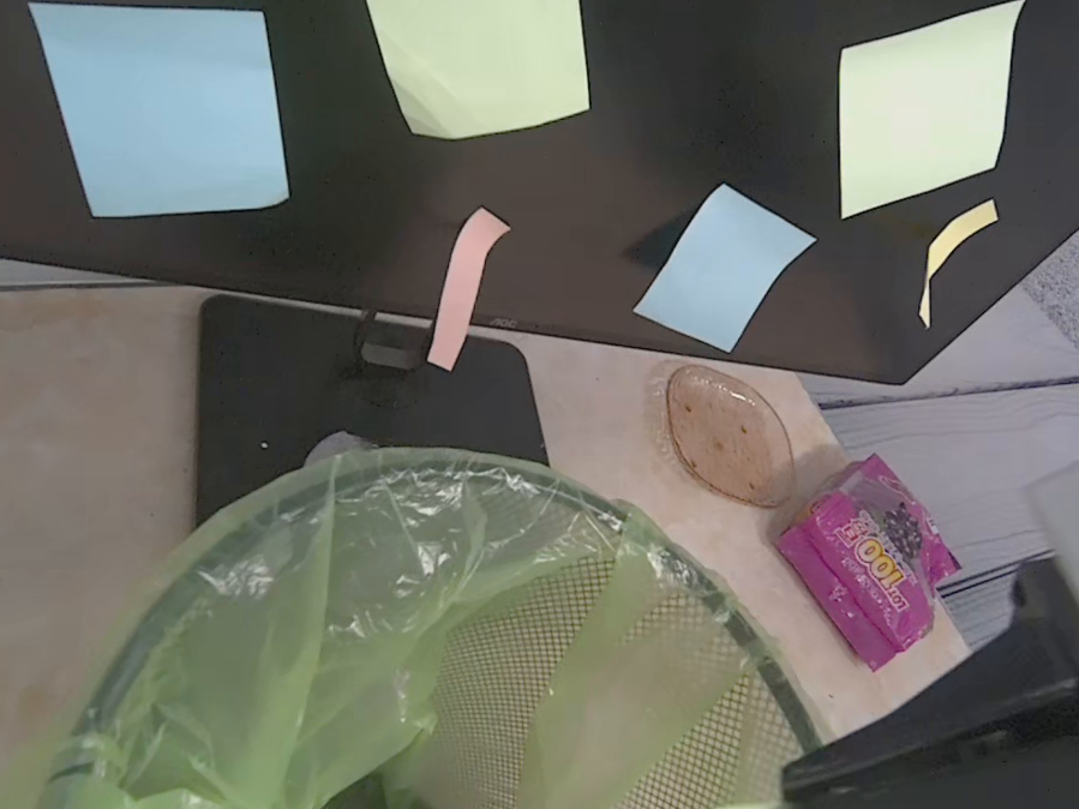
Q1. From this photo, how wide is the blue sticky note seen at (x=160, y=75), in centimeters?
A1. 7.5cm

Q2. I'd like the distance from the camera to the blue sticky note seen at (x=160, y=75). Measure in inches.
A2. 11.3in

